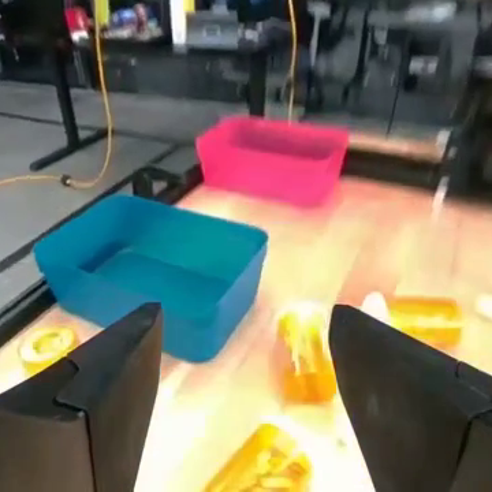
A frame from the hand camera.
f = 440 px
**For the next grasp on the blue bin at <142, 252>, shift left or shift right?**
Left.

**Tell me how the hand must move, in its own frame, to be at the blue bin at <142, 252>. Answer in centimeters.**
8.4 cm to the left, 11.3 cm down and 36.3 cm forward.

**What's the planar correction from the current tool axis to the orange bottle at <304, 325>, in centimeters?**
6.3 cm to the right and 11.7 cm down.

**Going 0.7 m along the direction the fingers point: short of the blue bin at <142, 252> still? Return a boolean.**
False

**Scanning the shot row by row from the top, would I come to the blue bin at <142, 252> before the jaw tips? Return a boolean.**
True.

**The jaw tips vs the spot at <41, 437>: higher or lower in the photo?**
Higher.

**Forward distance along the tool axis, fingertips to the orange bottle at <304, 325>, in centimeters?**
20.7 cm.

